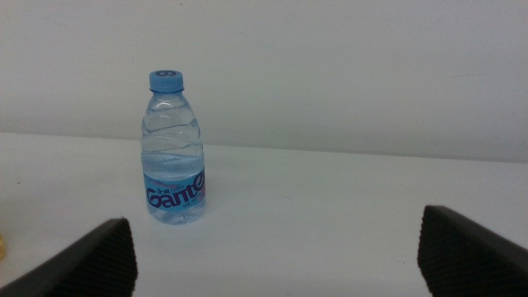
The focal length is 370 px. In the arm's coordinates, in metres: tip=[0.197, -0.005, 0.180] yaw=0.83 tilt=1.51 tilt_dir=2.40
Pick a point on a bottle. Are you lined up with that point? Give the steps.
Bottle: pixel (171, 143)
Going straight down, the gripper lands: below the image
Offset right in the image ≈ -0.098 m
Offset up in the image ≈ 0.261 m
Image right, in the arm's axes = (cos(yaw), sin(yaw)) = (cos(0.83), sin(0.83)) = (0.675, 0.738)
Image up, in the arm's axes = (-sin(yaw), cos(yaw)) = (-0.738, 0.675)
Move = offset right * image right + offset up * image up = -0.098 * (0.675, 0.738) + 0.261 * (-0.738, 0.675) = (-0.259, 0.104) m
Goal = tip + move = (0.197, -0.005) + (-0.259, 0.104) = (-0.062, 0.099) m
Distance to move = sqrt((-0.259)^2 + 0.104^2) = 0.279 m
Lined up (within 0.02 m)? 0.279 >= 0.02, so no
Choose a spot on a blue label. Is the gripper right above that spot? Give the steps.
Blue label: pixel (173, 195)
Going straight down, the gripper lands: below the image
Offset right in the image ≈ -0.095 m
Offset up in the image ≈ 0.256 m
Image right, in the arm's axes = (cos(yaw), sin(yaw)) = (cos(0.83), sin(0.83)) = (0.675, 0.738)
Image up, in the arm's axes = (-sin(yaw), cos(yaw)) = (-0.738, 0.675)
Move = offset right * image right + offset up * image up = -0.095 * (0.675, 0.738) + 0.256 * (-0.738, 0.675) = (-0.253, 0.103) m
Goal = tip + move = (0.197, -0.005) + (-0.253, 0.103) = (-0.056, 0.098) m
Distance to move = sqrt((-0.253)^2 + 0.103^2) = 0.273 m
Lined up (within 0.02 m)? 0.273 >= 0.02, so no
